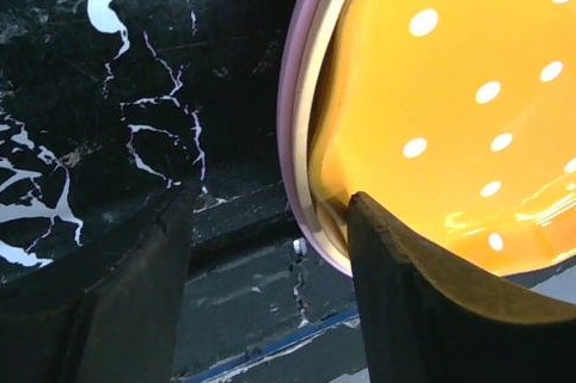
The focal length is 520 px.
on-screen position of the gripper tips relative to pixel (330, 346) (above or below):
above
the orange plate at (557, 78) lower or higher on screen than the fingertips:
higher
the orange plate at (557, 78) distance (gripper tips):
3.8 inches
